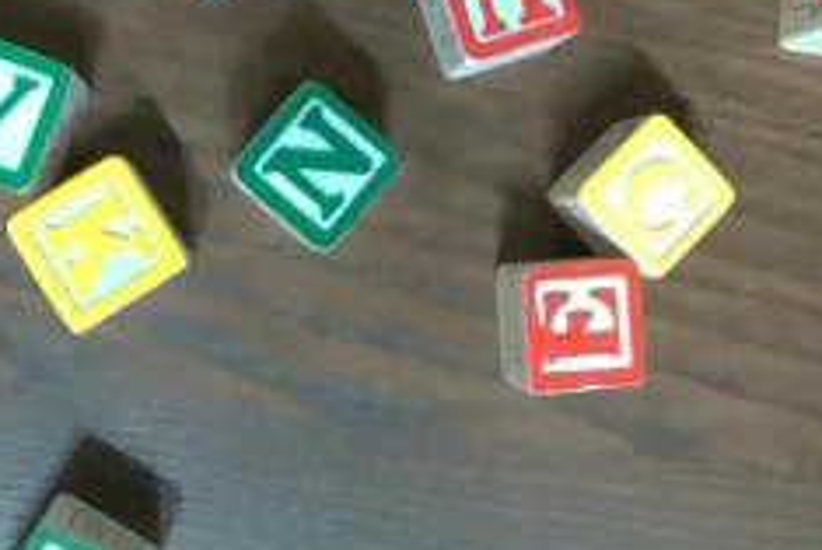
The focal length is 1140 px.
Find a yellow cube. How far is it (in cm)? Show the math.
Position in the image: (96, 239)
Endpoints: (38, 283), (155, 205)
Span in pixels = sqrt((155 - 38)**2 + (283 - 205)**2) = 141 px
Real span ~ 3.1 cm
Distance = focal length * real span / span in pixels = 1140 * 3.1 / 141 = 25.1 cm
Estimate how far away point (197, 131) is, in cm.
28.9
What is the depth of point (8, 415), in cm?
28.0
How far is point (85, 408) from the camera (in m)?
0.28
